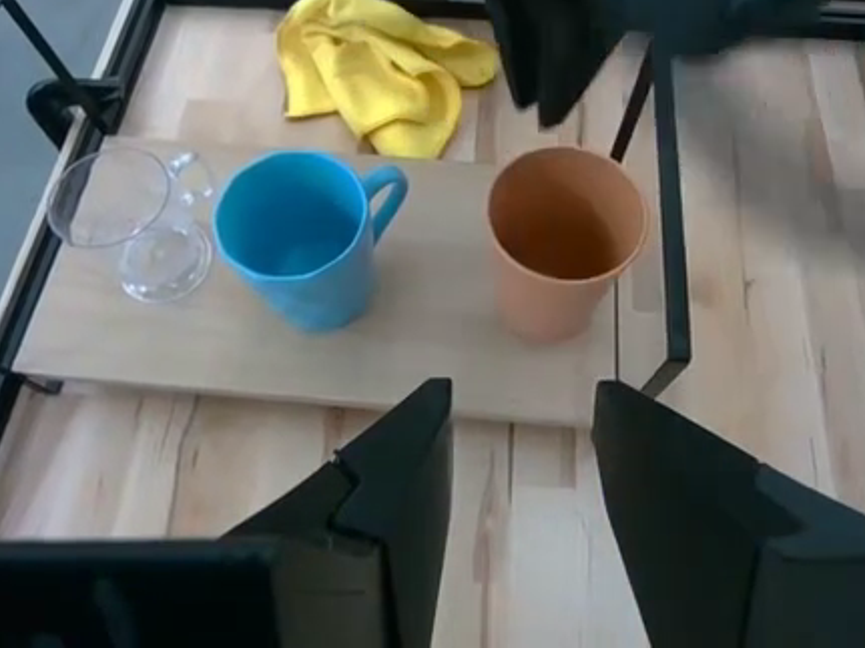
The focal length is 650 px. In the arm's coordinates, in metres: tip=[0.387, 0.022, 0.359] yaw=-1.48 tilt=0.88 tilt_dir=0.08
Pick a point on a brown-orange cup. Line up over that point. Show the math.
Brown-orange cup: pixel (566, 241)
Going straight down, the gripper lands at: (484, 606)
Offset right in the picture: about 0.054 m
Offset up in the picture: about 0.205 m
Picture right, in the arm's axes = (cos(yaw), sin(yaw)) = (cos(-1.48), sin(-1.48)) = (0.091, -0.996)
Picture up, in the arm's axes = (-sin(yaw), cos(yaw)) = (0.996, 0.091)
Move = offset right * picture right + offset up * picture up = 0.054 * (0.091, -0.996) + 0.205 * (0.996, 0.091) = (0.209, -0.035) m
Goal = tip + move = (0.387, 0.022) + (0.209, -0.035) = (0.596, -0.013) m
Distance to move = sqrt(0.209^2 + (-0.035)^2) = 0.212 m
Lined up before moving (within 0.02 m)? 0.212 >= 0.02, so no
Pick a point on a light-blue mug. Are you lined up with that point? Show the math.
Light-blue mug: pixel (298, 235)
Going straight down, the gripper lands at: (484, 606)
Offset right in the picture: about -0.127 m
Offset up in the picture: about 0.225 m
Picture right, in the arm's axes = (cos(yaw), sin(yaw)) = (cos(-1.48), sin(-1.48)) = (0.091, -0.996)
Picture up, in the arm's axes = (-sin(yaw), cos(yaw)) = (0.996, 0.091)
Move = offset right * picture right + offset up * picture up = -0.127 * (0.091, -0.996) + 0.225 * (0.996, 0.091) = (0.213, 0.147) m
Goal = tip + move = (0.387, 0.022) + (0.213, 0.147) = (0.600, 0.169) m
Distance to move = sqrt(0.213^2 + 0.147^2) = 0.259 m
Lined up (within 0.02 m)? 0.259 >= 0.02, so no
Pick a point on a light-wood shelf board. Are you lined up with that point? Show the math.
Light-wood shelf board: pixel (324, 356)
Going straight down, the gripper lands at: (484, 606)
Offset right in the picture: about -0.107 m
Offset up in the picture: about 0.149 m
Picture right, in the arm's axes = (cos(yaw), sin(yaw)) = (cos(-1.48), sin(-1.48)) = (0.091, -0.996)
Picture up, in the arm's axes = (-sin(yaw), cos(yaw)) = (0.996, 0.091)
Move = offset right * picture right + offset up * picture up = -0.107 * (0.091, -0.996) + 0.149 * (0.996, 0.091) = (0.139, 0.120) m
Goal = tip + move = (0.387, 0.022) + (0.139, 0.120) = (0.526, 0.142) m
Distance to move = sqrt(0.139^2 + 0.120^2) = 0.184 m
Lined up (within 0.02 m)? 0.184 >= 0.02, so no
